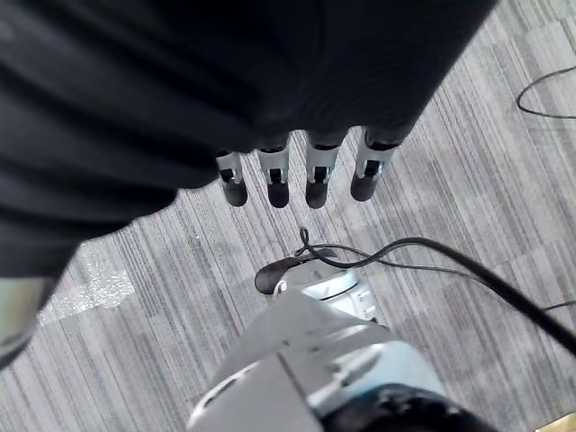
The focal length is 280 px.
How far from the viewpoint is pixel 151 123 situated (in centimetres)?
6.0

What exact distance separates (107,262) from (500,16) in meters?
0.97

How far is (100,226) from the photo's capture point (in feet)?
0.25

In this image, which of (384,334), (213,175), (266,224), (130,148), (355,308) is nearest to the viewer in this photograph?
(130,148)

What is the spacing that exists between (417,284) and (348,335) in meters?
0.55

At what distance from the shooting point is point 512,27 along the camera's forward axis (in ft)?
1.92

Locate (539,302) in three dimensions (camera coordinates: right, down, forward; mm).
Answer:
(548, 151, 584)

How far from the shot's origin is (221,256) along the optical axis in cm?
58.7

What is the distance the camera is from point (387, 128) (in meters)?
0.09

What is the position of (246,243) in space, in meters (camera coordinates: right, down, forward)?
(-0.058, 0.028, 0.585)

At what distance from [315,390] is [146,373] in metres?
0.65

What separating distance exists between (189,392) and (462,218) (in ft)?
2.23

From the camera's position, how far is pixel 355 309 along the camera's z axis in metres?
0.34

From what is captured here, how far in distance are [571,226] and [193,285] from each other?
2.580 ft

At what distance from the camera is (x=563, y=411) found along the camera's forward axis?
0.60 meters

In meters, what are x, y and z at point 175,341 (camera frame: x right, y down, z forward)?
(-0.210, 0.236, 0.602)

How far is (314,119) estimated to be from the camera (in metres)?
0.08

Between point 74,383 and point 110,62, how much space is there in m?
0.80

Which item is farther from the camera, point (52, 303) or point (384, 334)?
point (52, 303)

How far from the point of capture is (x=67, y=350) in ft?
2.02

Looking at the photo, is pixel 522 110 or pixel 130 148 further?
pixel 522 110

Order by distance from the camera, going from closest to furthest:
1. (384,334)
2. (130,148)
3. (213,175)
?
(130,148)
(213,175)
(384,334)

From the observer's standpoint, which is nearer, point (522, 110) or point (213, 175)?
point (213, 175)
